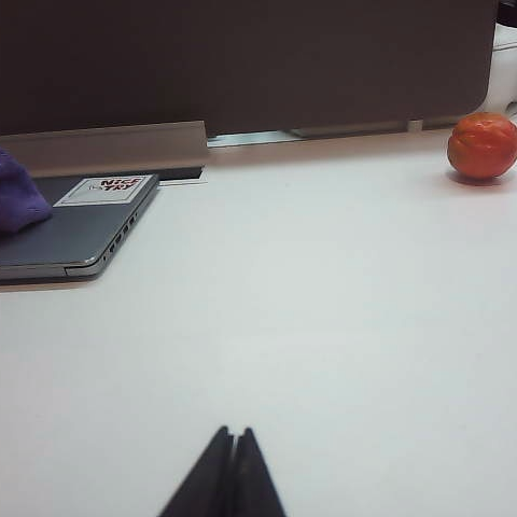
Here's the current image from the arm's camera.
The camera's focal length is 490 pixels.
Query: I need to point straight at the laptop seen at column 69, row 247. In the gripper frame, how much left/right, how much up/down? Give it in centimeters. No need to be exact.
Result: Left: 20 cm, down: 15 cm
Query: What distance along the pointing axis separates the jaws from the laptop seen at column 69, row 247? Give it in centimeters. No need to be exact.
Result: Approx. 34 cm
